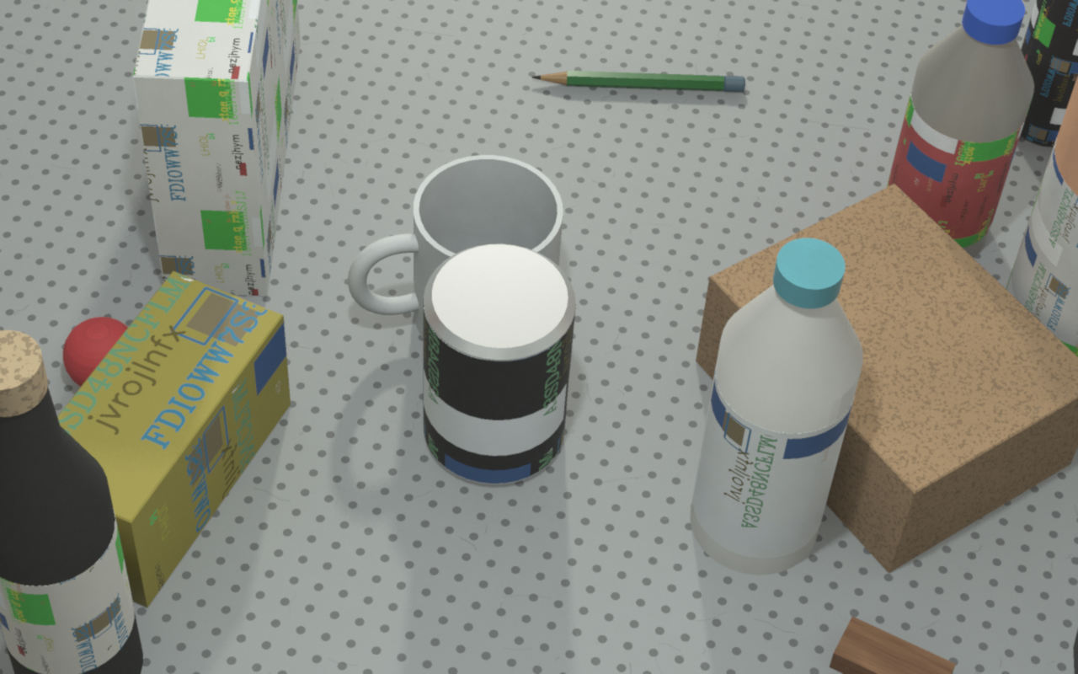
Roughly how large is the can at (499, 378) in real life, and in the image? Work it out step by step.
Physical size ≈ 12.6 cm
Edges: (499, 244), (499, 484)
Size in the image = 484 − 244 = 240 px
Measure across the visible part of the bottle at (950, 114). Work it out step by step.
Physical size ≈ 6.2 cm
Edges: (908, 101), (1019, 135)
Size in the image = √((1019 − 908)² + (135 − 101)²) = 116 px
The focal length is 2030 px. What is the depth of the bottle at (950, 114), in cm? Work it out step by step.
Depth = focal length × physical size / size in the image = 2030 × 6.2 / 116 = 108.5 cm
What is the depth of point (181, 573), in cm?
100.5
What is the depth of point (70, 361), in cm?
105.0
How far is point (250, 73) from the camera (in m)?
1.005
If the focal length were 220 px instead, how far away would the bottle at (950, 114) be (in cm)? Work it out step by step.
Depth = focal length × physical size / size in the image = 220 × 6.2 / 116 = 11.8 cm
